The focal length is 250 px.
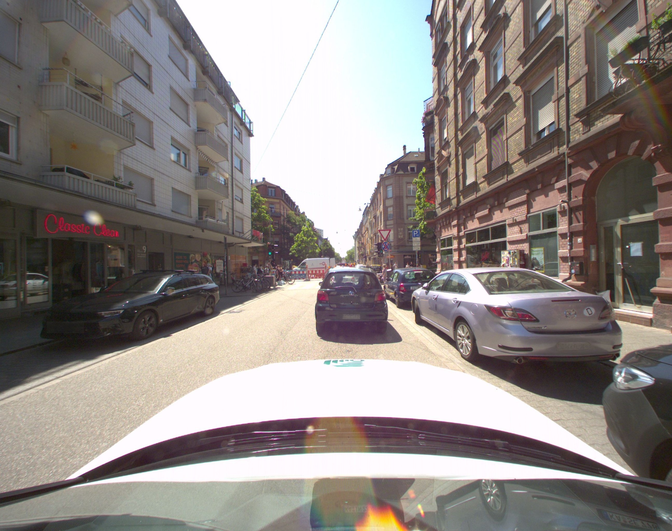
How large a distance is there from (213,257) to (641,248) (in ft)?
67.9

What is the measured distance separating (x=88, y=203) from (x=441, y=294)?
1075 centimetres

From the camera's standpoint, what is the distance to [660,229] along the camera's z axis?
17.2ft

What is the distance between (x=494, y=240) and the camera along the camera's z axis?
1117cm

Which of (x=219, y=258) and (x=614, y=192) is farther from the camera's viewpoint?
(x=219, y=258)

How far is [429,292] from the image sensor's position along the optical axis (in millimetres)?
5595

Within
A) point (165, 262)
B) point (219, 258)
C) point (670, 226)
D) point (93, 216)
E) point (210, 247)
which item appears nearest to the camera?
point (670, 226)

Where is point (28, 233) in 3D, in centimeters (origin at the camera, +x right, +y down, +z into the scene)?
(-964, -92, 775)

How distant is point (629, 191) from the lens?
18.6ft

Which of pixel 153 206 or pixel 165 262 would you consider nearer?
pixel 153 206

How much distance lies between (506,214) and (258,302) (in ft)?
36.4

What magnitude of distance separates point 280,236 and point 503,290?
51.3 metres

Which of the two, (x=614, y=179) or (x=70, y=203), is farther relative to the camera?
(x=70, y=203)

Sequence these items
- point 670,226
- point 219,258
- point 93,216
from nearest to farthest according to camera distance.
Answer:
1. point 670,226
2. point 93,216
3. point 219,258

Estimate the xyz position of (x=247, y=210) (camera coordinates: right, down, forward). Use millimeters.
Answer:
(-9041, -5077, 24325)

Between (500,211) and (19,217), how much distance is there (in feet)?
55.2

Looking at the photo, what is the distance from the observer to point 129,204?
9.79m

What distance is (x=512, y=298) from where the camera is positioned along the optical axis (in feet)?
11.9

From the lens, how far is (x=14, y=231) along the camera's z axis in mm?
7433

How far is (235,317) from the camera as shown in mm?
8089

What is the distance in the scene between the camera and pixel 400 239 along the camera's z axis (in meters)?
39.9

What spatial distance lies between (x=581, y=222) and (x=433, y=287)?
17.6 feet

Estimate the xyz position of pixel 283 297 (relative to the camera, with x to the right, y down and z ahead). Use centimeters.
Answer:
(-292, 168, 1288)
